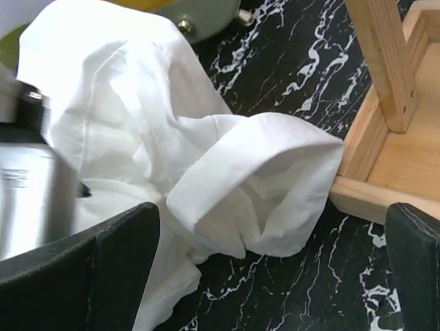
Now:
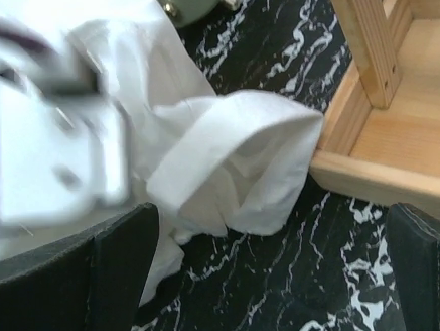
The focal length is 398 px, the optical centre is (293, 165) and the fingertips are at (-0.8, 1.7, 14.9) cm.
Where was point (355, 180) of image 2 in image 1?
[375, 206]
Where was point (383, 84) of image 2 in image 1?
[401, 109]
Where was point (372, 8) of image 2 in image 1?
[393, 37]
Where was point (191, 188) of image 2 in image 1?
[209, 203]
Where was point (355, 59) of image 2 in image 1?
[375, 84]
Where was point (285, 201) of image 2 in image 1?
[305, 226]
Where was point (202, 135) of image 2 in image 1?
[225, 151]
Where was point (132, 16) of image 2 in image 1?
[150, 36]
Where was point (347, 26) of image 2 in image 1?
[370, 56]
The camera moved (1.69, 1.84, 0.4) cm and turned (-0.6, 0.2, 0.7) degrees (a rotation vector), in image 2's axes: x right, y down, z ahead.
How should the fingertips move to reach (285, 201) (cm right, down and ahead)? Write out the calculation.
Match in image 1: (305, 226)
Lens distortion: small
With the camera's turn undone = (305, 226) rotated by (0.6, -0.2, -0.7) degrees = (304, 222)
Shift in y = 222 - 201 = 21 px
Pixels from centre = 222 - 165 = 57 px
Depth = (focal length · move down - pixels from centre · move ahead) / shift = (398 · 1.84 - 57 · 0.4) / 21 = (732.32 - 22.8) / 21 = 709.52 / 21 = 33.8 cm
Right of the camera = (x - centre x) · depth / focal length = (285 - 293) · 33.8 / 398 = -0.7 cm
Down from the camera = (y - centre y) · depth / focal length = (201 - 165) · 33.8 / 398 = 3.1 cm
From the fingertips = (right, down, depth) - fingertips = (-0.7, 3.1, 33.8) - (-0.8, 1.7, 14.9) = (0.1, 1.4, 18.9) cm
Between the fingers? no
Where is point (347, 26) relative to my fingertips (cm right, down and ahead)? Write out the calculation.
Match in image 1: (370, 56)
Lens distortion: small
With the camera's turn undone = (370, 56) rotated by (0.6, -0.2, -0.7) degrees = (367, 51)
Shift in y = 51 - 26 = 25 px
Pixels from centre = 51 - 165 = -114 px
Depth = (focal length · move down - pixels from centre · move ahead) / shift = (398 · 1.84 - (-114) · 0.4) / 25 = (732.32 - (-45.6)) / 25 = 777.92 / 25 = 31.1 cm
Right of the camera = (x - centre x) · depth / focal length = (347 - 293) · 31.1 / 398 = 4.2 cm
Down from the camera = (y - centre y) · depth / focal length = (26 - 165) · 31.1 / 398 = -10.9 cm
From the fingertips = (right, down, depth) - fingertips = (4.2, -10.9, 31.1) - (-0.8, 1.7, 14.9) = (5.0, -12.6, 16.2) cm
Between the fingers? no
